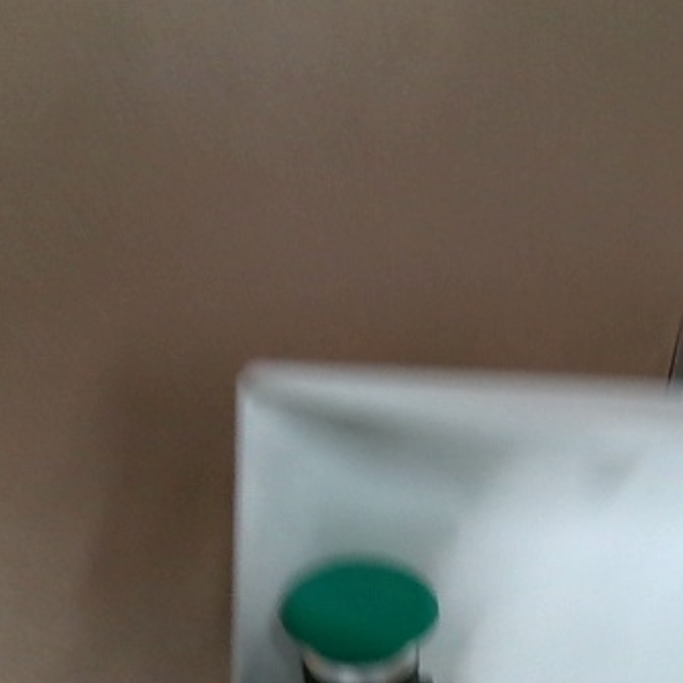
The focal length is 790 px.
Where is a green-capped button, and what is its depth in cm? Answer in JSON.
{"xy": [355, 610], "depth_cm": 21.1}
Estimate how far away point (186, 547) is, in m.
0.286
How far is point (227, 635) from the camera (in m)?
0.299
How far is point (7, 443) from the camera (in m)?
0.267
